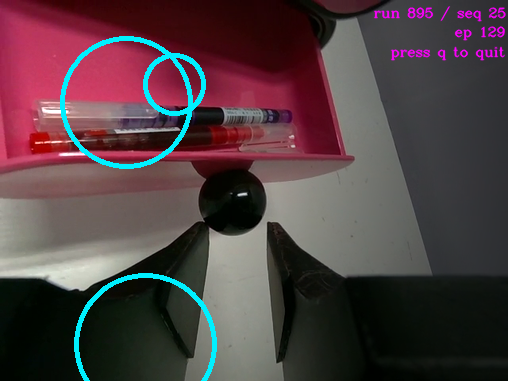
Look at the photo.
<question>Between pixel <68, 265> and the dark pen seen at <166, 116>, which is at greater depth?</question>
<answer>Pixel <68, 265></answer>
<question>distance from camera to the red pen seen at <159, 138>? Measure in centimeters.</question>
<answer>13.4 cm</answer>
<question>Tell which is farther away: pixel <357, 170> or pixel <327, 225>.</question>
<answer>Pixel <357, 170></answer>
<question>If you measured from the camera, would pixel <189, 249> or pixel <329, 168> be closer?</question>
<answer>Pixel <189, 249></answer>
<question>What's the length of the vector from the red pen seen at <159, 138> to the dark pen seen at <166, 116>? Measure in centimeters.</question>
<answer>1.1 cm</answer>
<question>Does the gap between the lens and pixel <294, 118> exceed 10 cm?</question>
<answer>Yes</answer>
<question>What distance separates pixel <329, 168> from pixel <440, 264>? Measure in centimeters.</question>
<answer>43.3 cm</answer>
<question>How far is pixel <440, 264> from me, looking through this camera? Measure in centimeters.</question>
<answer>50.3 cm</answer>
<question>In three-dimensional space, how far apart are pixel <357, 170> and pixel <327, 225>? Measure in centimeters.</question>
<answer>11.2 cm</answer>
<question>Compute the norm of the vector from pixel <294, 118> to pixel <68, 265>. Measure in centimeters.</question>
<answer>16.4 cm</answer>
